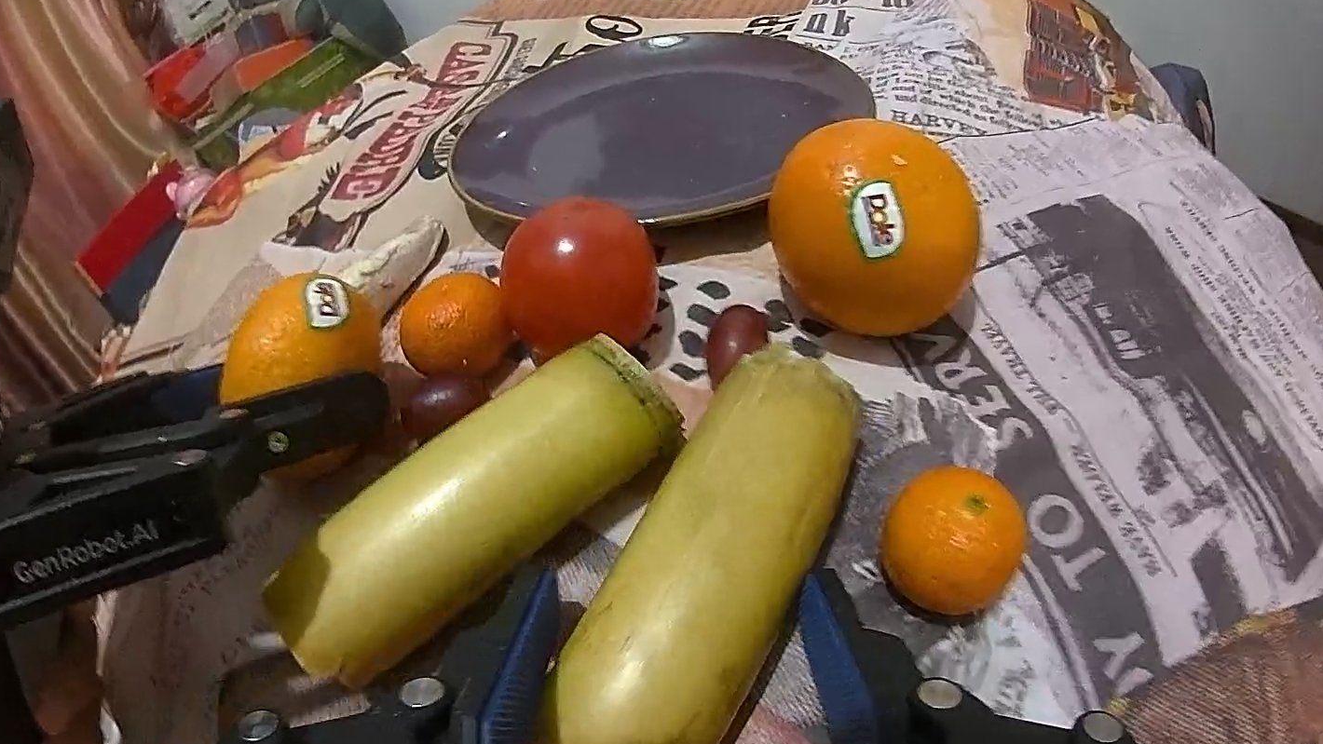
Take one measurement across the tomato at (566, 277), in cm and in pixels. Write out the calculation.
Actual size ≈ 4.5 cm
Edges: (500, 288), (657, 263)
Apparent size = √((657 - 500)² + (288 - 263)²) = 159 px
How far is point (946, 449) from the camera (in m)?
0.14
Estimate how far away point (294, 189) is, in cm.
28.9
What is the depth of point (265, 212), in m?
0.28
